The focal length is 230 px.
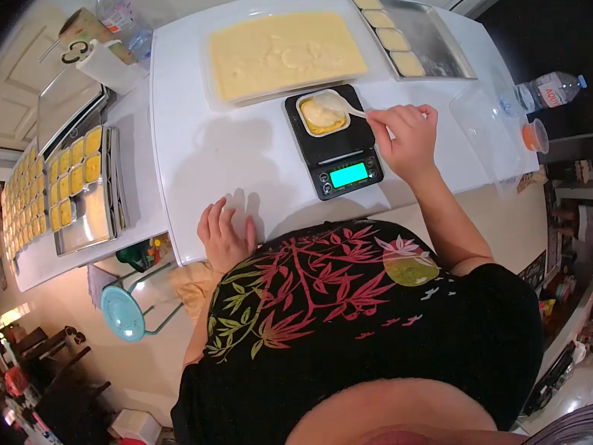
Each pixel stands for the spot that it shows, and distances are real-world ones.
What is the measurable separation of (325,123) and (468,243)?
290 millimetres

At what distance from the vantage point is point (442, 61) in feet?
1.325

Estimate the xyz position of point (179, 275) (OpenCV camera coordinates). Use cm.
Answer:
(-65.9, 29.2, 116.6)

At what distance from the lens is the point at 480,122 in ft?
1.361

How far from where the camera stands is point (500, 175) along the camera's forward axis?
42.3 cm

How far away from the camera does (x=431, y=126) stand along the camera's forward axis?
255mm

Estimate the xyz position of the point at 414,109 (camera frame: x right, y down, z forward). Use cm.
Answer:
(15.1, -14.9, 25.0)

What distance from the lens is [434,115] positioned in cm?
25.6

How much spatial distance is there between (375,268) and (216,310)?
7.09 inches

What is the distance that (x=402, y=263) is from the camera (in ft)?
0.697

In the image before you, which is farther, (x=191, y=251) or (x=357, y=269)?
(x=191, y=251)

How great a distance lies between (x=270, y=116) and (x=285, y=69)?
94 mm

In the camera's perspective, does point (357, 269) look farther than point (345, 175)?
No

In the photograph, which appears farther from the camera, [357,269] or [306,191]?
[306,191]

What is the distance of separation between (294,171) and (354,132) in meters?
0.132

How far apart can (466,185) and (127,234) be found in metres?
0.854

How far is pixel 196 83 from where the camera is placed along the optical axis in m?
0.379

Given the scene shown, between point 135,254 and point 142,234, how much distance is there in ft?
1.799

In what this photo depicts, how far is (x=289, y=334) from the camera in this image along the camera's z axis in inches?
7.46

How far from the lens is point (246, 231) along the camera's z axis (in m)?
0.383

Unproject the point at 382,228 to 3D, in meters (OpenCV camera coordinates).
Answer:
(0.099, 0.007, 0.258)
